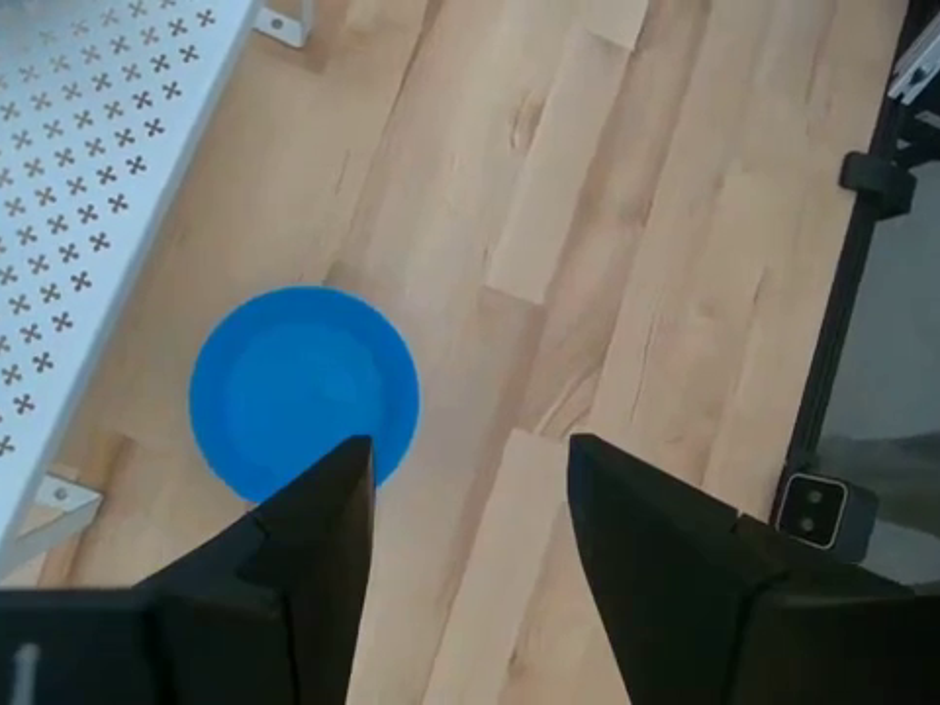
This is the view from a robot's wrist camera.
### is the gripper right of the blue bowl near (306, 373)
yes

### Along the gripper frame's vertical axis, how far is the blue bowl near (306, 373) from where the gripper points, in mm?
81 down

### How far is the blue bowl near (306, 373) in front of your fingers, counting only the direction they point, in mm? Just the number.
254

